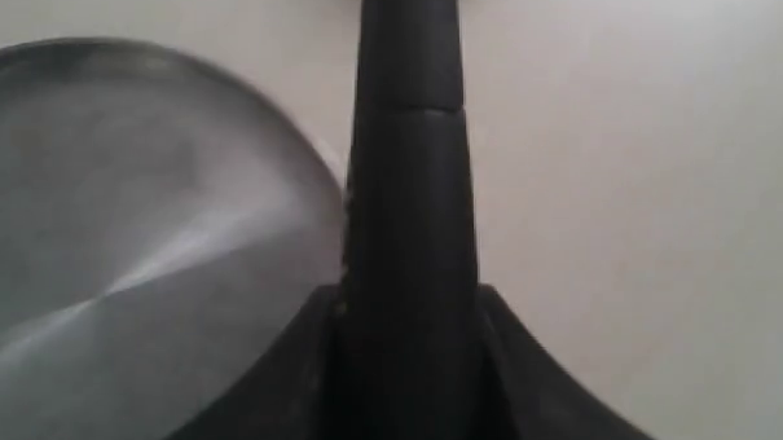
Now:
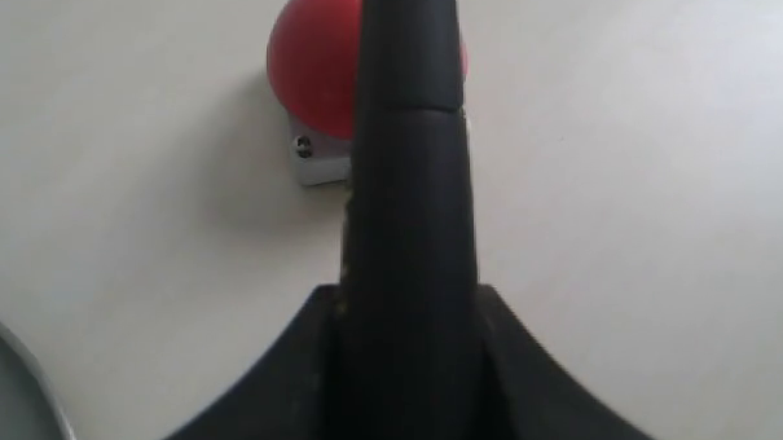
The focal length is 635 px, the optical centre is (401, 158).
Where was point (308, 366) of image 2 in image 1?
on the gripper
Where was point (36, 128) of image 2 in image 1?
out of view
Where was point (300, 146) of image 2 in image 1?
out of view
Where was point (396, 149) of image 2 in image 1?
moved
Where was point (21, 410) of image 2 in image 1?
[266, 134]
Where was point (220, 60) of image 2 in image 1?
out of view
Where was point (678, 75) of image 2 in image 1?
out of view
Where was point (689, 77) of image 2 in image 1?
out of view
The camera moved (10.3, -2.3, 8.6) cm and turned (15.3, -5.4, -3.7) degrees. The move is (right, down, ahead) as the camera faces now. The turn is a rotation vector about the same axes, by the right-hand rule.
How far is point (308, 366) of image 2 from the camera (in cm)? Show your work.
In image 1: it moves with the camera, so can't triangulate
Depth by eye ≈ 8.5 cm
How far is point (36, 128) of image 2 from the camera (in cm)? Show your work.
In image 1: out of view, so can't triangulate
Depth by eye ≈ 32.1 cm
